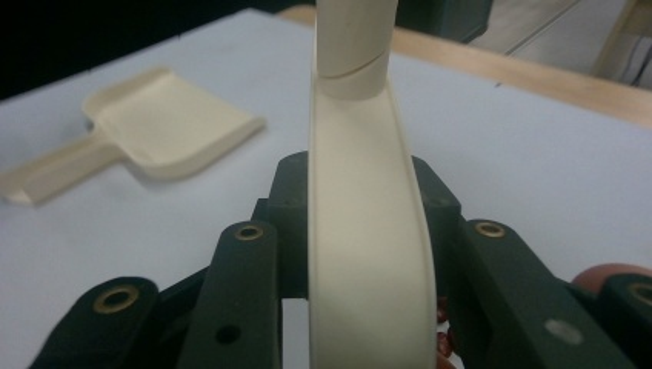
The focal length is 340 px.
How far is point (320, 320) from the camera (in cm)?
6.1
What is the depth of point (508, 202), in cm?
21.3
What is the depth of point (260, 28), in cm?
46.3
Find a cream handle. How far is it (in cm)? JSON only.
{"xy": [29, 183], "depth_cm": 24.0}
